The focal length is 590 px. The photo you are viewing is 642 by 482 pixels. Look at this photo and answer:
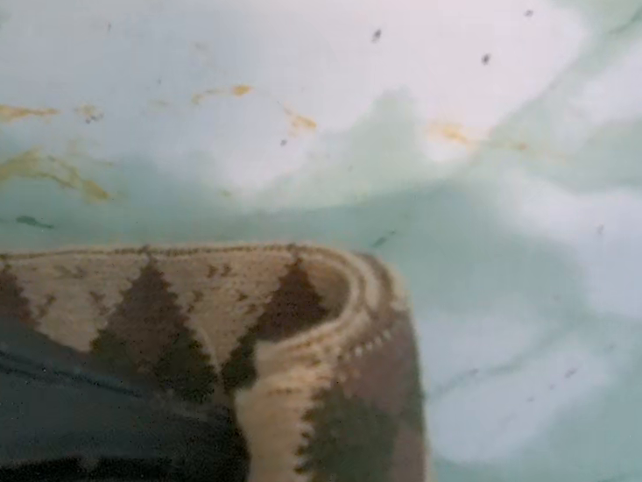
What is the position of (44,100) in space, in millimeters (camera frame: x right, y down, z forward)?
(-51, -24, 104)

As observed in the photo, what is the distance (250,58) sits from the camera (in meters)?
0.104

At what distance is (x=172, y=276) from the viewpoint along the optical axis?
0.316ft

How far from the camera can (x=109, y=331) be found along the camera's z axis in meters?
0.097

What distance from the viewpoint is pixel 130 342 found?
3.80 inches

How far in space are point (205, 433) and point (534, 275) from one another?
0.059m

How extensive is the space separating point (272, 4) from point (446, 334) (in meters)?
0.060

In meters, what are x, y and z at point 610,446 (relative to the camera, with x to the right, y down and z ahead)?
(0.046, 0.032, 0.103)

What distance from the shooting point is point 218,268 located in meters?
0.096

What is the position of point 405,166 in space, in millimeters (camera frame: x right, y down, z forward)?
(13, -11, 103)

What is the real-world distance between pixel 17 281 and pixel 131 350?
0.025 metres

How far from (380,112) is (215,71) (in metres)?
0.029

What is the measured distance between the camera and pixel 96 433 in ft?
0.224

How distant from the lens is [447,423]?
10.3cm

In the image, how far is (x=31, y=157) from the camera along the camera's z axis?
104mm

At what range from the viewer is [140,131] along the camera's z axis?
4.09 inches
